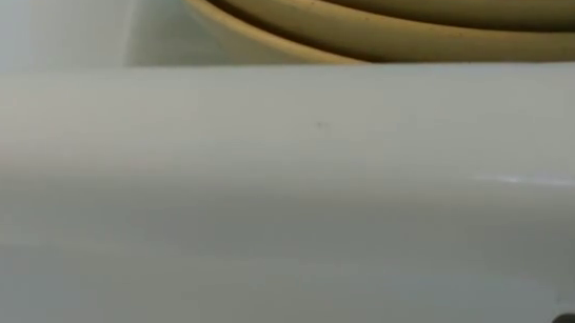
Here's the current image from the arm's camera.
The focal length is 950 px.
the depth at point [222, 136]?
Around 137 mm.
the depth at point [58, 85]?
Around 145 mm.
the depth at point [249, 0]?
Around 266 mm.
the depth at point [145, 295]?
Around 181 mm.
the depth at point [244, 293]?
Around 177 mm.
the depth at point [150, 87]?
Around 145 mm.
